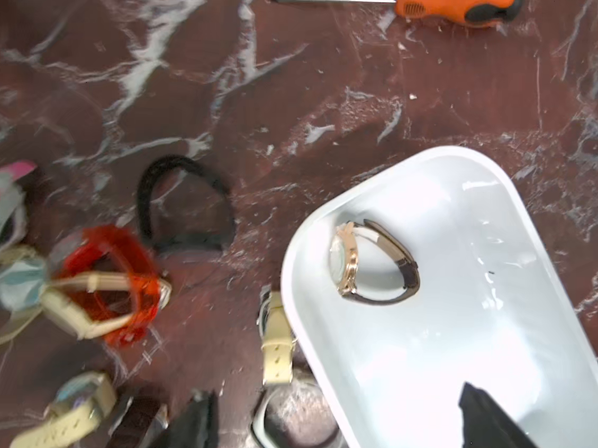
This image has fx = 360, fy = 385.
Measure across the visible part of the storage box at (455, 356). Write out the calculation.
Physical size ≈ 16.0 cm
Edges: (333, 414), (570, 302)
Apparent size = sqrt((570 - 333)^2 + (414 - 302)^2) = 262 px
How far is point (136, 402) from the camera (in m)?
0.25
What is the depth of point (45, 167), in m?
0.26
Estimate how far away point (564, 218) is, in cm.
30.5
